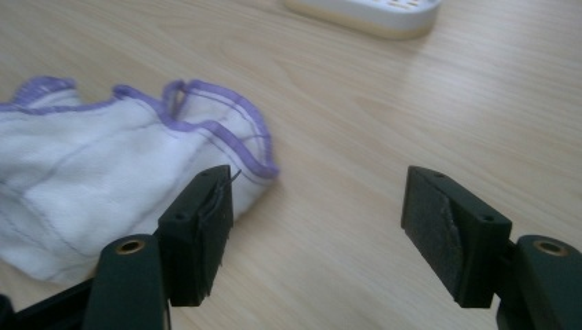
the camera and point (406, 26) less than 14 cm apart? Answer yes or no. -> no
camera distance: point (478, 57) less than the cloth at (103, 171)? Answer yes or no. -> no
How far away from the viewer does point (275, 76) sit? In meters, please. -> Depth: 0.258 m.
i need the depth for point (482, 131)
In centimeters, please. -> Its depth is about 20.0 cm.
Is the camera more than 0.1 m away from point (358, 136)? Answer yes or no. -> yes
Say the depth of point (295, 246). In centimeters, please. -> It's roughly 16.9 cm from the lens.
